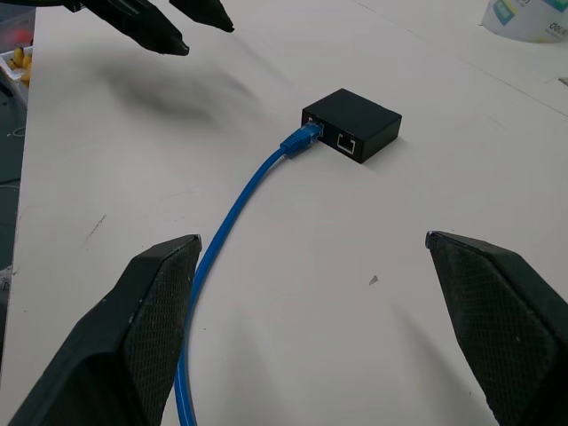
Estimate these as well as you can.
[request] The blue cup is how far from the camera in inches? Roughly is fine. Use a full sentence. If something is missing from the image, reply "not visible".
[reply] not visible
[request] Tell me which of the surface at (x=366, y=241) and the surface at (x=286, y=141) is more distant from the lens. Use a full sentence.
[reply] Between the surface at (x=366, y=241) and the surface at (x=286, y=141), the greater distance from the camera belongs to the surface at (x=286, y=141).
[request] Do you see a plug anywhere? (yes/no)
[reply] Yes.
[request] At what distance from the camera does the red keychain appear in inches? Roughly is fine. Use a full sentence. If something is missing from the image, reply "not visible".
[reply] not visible
